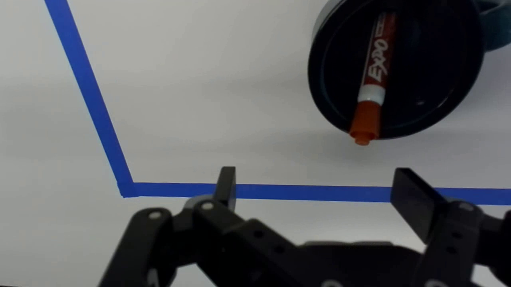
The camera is 0.281 m above the tabletop.
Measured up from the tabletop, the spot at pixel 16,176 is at 0.000 m.
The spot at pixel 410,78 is 0.052 m above the tabletop.
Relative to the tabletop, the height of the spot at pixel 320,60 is 0.090 m.
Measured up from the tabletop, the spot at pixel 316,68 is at 0.091 m.
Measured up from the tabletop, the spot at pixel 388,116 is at 0.082 m.
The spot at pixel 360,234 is 0.000 m above the tabletop.
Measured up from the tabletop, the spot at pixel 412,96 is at 0.071 m.
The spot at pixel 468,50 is 0.091 m above the tabletop.
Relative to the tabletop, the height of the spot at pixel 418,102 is 0.078 m.
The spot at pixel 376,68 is 0.075 m above the tabletop.
